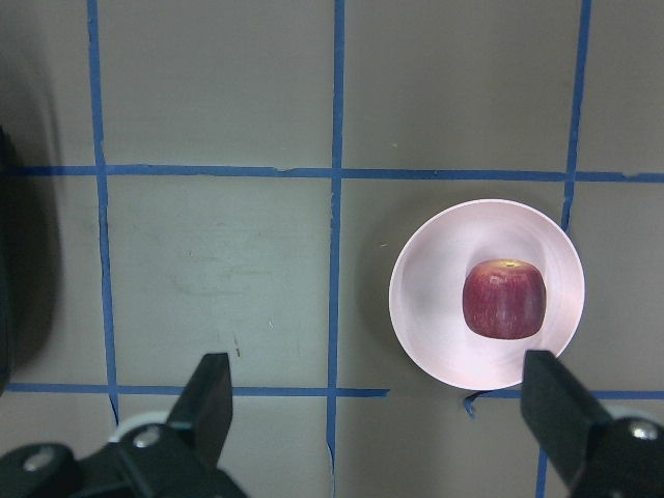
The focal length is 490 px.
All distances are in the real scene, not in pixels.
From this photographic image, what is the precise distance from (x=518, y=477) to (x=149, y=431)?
22.21 inches

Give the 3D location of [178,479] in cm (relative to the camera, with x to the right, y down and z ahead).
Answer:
(-2.9, 4.2, 8.7)

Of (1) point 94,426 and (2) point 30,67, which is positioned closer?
(2) point 30,67

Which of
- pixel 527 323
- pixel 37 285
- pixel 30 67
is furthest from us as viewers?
pixel 37 285

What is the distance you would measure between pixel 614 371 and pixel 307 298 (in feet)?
1.150

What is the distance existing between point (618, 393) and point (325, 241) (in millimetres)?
371

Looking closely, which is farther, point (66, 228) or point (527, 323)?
point (66, 228)

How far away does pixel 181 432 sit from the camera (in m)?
0.104

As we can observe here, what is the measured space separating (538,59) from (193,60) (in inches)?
13.52

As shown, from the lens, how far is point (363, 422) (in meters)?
0.543

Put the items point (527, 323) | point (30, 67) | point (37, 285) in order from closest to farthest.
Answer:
point (527, 323)
point (30, 67)
point (37, 285)

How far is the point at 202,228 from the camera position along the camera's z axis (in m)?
0.506

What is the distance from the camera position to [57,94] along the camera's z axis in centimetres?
48.3

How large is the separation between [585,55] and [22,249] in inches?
24.02

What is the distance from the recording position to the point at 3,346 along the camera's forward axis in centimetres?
46.7

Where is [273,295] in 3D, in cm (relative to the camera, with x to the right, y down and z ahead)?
(-7.1, 5.1, 51.8)

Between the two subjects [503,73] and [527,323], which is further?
[503,73]

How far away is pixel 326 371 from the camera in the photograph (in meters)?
0.533

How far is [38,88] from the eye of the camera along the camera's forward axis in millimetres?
482

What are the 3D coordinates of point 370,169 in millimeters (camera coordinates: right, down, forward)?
(31, -80, 499)

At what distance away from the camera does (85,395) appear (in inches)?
20.98

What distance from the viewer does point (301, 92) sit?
1.594 ft

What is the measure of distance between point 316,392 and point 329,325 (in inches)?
3.09
